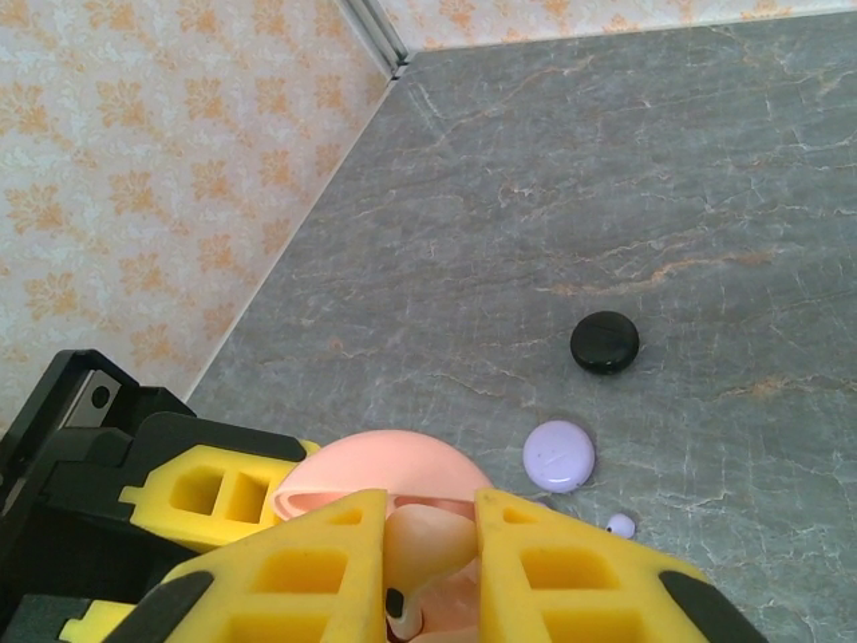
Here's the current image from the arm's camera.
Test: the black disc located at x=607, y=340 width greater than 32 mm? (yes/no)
Yes.
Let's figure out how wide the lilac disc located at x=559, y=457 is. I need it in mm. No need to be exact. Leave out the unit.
49
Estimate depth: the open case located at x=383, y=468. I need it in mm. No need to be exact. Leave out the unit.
98
